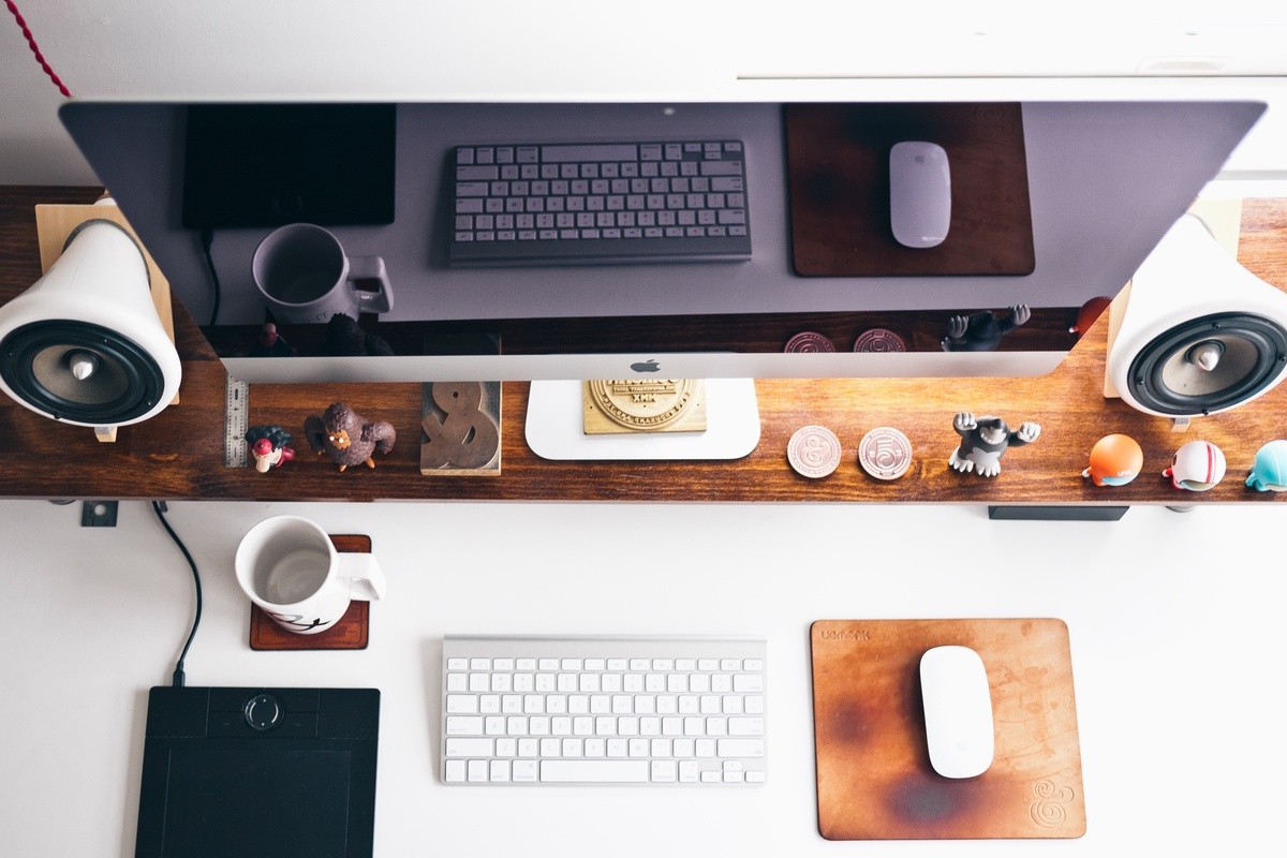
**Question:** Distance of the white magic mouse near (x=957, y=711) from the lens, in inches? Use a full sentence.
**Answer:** Along the camera's viewing axis, the white magic mouse near (x=957, y=711) is 40.2 inches out.

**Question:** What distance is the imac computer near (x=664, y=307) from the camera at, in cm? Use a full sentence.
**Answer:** The camera sees the imac computer near (x=664, y=307) at a depth of 83.0 centimeters.

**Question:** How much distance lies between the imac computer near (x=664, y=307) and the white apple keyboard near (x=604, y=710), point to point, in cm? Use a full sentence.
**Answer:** Taking depth into account, the imac computer near (x=664, y=307) and the white apple keyboard near (x=604, y=710) are 39.0 centimeters apart.

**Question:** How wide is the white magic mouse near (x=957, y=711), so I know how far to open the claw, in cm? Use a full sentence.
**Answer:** The breadth of the white magic mouse near (x=957, y=711) is about 5.5 centimeters.

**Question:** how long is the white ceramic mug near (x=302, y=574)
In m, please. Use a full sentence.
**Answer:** Taking its longest dimension, the white ceramic mug near (x=302, y=574) measures about 0.127 meters.

